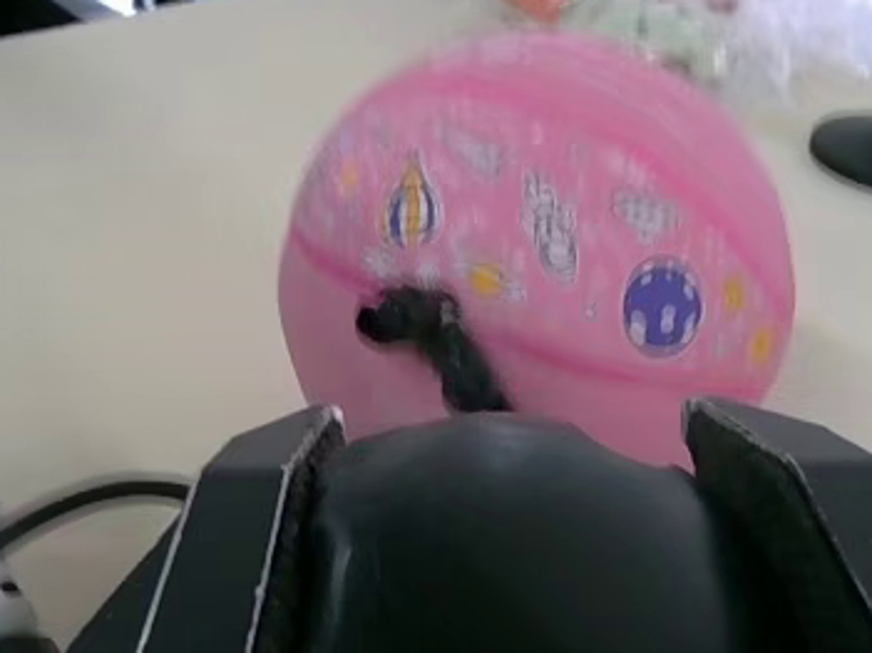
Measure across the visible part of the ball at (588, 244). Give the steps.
Actual size: about 15.5 cm
Opposite edges: (291, 219), (791, 262)
Size in the image = sqrt((791 - 291)^2 + (262 - 219)^2) = 502 px
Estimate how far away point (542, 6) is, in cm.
69.2
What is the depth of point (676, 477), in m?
0.08
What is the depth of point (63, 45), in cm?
74.2
